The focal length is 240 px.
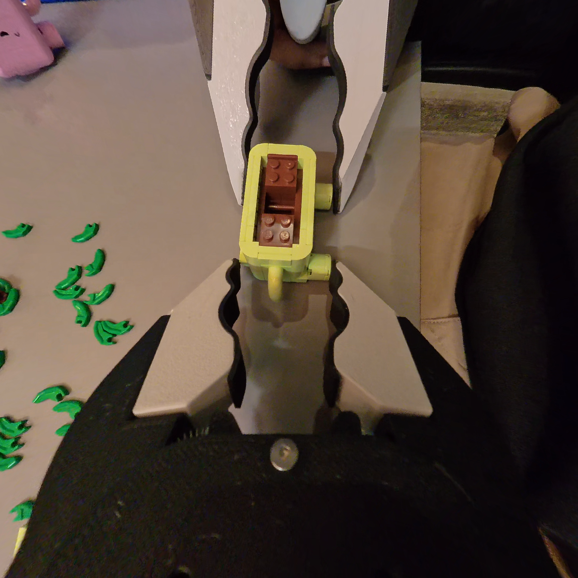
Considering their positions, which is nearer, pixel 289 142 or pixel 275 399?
pixel 275 399

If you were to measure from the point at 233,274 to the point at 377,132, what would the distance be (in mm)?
153

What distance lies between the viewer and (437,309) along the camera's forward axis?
16.8cm

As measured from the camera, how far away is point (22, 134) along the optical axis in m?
0.194

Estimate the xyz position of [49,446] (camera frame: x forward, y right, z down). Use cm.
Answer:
(13.9, -13.7, 9.0)

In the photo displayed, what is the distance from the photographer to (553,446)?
0.115 metres

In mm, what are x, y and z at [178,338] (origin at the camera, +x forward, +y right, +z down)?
(83, -38, 17)

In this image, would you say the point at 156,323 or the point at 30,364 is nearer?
the point at 156,323

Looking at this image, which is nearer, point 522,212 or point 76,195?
point 522,212

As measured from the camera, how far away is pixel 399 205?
165 mm

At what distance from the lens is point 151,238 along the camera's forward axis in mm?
168

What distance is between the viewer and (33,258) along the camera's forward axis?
168 millimetres

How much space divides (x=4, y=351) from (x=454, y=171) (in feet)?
1.160

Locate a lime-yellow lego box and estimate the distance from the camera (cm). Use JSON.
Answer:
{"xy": [308, 203], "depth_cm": 12.2}

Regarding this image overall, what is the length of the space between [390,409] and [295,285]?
0.101 m

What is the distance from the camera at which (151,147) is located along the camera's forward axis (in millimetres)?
185

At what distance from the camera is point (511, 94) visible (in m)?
0.220

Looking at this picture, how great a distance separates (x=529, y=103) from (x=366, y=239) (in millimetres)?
201
